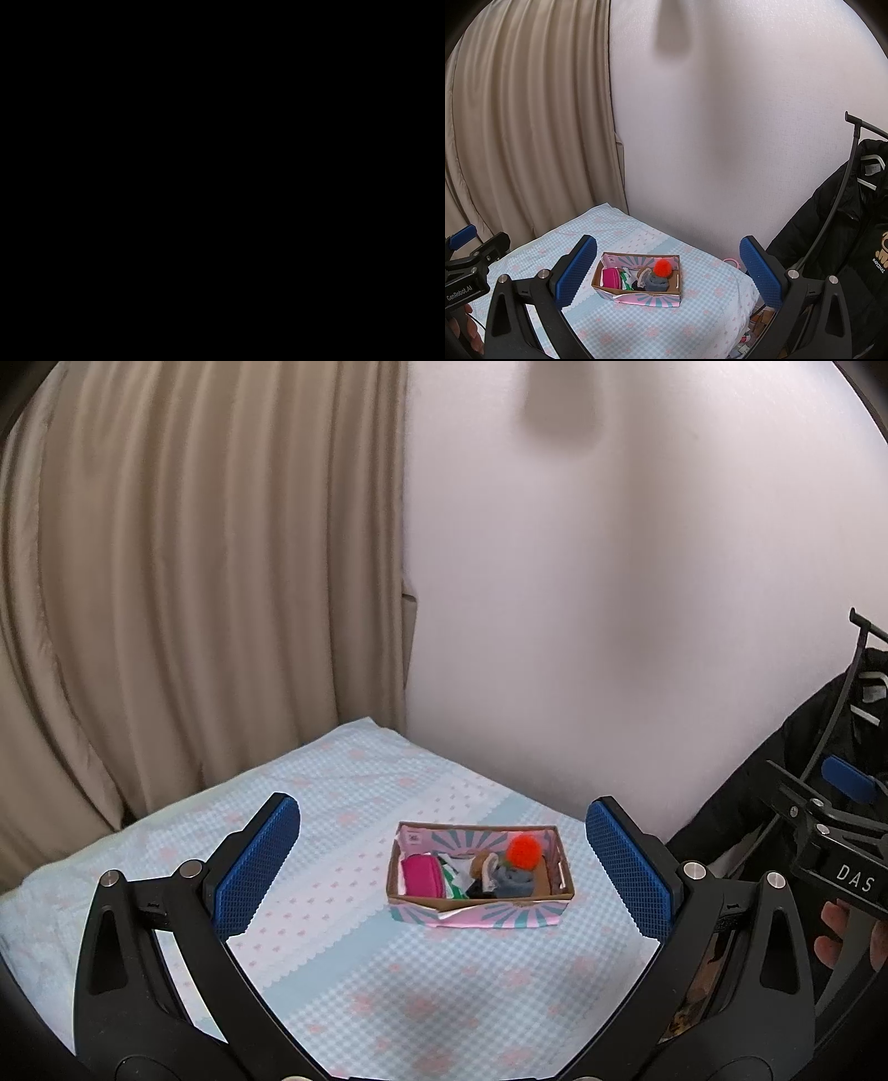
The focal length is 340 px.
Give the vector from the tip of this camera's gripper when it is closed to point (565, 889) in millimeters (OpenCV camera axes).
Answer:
(210, 279, 370)

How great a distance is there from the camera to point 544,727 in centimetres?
90.4

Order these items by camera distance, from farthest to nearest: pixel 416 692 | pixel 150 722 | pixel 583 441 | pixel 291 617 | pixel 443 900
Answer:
pixel 416 692 > pixel 291 617 > pixel 150 722 > pixel 583 441 > pixel 443 900

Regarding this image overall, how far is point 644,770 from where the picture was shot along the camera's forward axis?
0.74m

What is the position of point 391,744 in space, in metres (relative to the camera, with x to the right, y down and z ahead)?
(-0.157, 0.115, 1.010)

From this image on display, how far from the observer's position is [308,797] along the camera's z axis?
0.78 m

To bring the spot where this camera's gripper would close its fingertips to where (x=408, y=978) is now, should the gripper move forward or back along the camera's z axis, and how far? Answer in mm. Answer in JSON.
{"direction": "forward", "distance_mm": 301}

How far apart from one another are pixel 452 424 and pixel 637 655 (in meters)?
0.78

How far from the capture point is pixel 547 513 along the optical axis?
680 mm

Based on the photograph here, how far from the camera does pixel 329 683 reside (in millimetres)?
1060

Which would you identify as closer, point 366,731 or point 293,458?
point 293,458

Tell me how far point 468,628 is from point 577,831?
0.62 metres

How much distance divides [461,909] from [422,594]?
2.855 ft

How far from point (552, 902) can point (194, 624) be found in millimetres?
974

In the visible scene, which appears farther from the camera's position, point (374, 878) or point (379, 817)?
point (379, 817)

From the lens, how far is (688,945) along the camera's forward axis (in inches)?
1.66

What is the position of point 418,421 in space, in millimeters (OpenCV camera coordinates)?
(-79, -868, 769)

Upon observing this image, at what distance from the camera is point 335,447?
0.74 m

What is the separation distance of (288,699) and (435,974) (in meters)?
0.83

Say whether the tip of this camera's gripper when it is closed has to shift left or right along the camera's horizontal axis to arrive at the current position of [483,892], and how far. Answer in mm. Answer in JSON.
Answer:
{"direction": "right", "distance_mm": 70}

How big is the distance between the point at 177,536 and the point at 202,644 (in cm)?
29.1

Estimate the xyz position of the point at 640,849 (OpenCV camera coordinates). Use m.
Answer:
(0.054, 0.039, 0.076)

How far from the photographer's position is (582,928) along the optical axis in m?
0.50

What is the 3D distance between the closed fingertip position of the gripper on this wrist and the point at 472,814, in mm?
700

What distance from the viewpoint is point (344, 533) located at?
35.59 inches

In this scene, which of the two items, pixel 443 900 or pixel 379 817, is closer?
pixel 443 900

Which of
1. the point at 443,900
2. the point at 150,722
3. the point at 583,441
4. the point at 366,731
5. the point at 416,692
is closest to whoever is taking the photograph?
the point at 443,900
